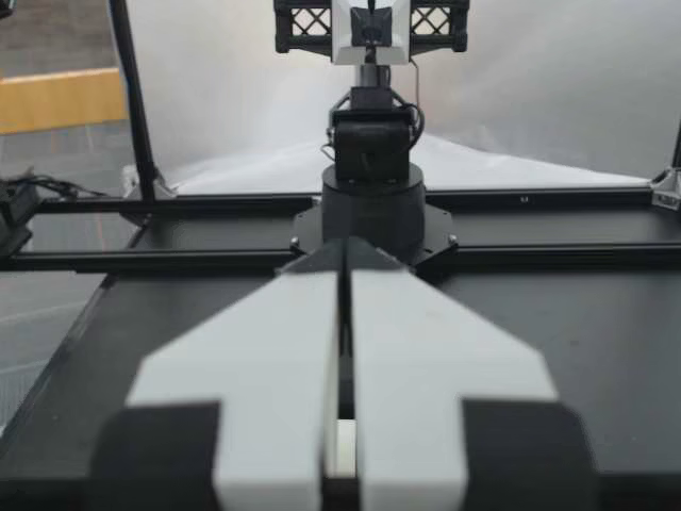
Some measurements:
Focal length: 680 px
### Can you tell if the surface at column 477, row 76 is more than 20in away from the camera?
yes

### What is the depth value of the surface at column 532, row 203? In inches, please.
Around 36.4in.

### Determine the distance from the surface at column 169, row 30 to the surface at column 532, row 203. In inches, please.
About 23.3in, straight-line.

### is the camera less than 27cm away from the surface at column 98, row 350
no

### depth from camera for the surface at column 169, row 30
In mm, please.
Roughly 1019mm from the viewpoint.

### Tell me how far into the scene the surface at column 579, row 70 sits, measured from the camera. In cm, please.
The depth is 104.9cm.

